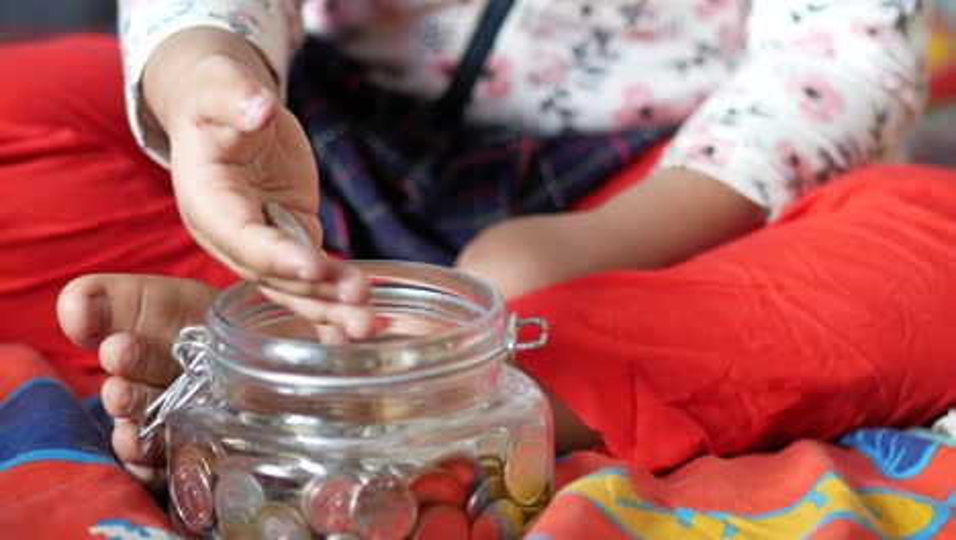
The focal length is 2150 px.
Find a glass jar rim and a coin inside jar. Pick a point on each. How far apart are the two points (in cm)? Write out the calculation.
Glass jar rim: pixel (370, 352), depth ≈ 62.3 cm
Coin inside jar: pixel (193, 487), depth ≈ 65.6 cm
Offset across the image ≈ 7.0 cm
Depth offset = 65.6 - 62.3 = 3.3 cm
Straight-line distance = sqrt(offset across the image^2 + depth offset^2) = sqrt(7.0^2 + 3.3^2) = 7.7 cm
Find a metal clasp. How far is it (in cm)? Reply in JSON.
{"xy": [180, 385], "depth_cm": 68.3}
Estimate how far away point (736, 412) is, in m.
0.755
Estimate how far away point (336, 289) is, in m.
0.617
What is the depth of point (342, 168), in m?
0.923
